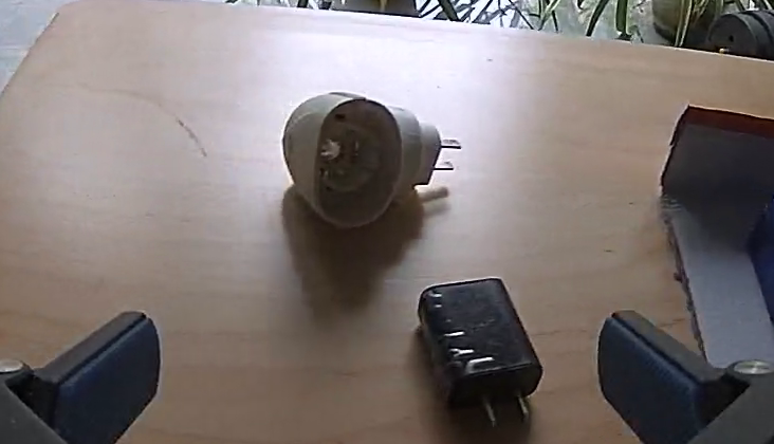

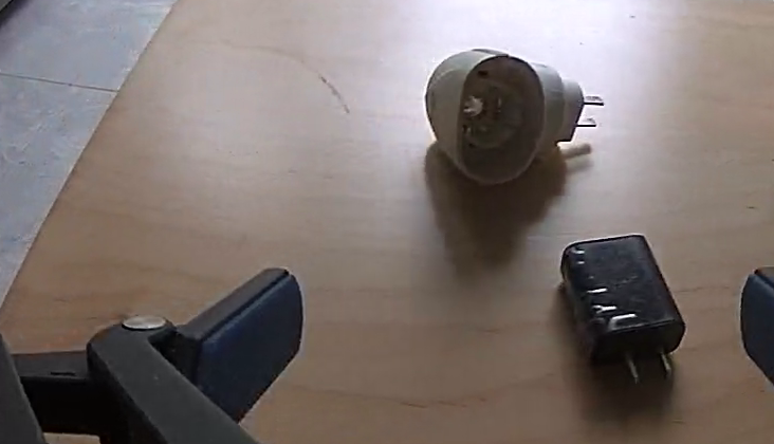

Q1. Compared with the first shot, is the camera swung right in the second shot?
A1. no

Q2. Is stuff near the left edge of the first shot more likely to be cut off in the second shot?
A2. no

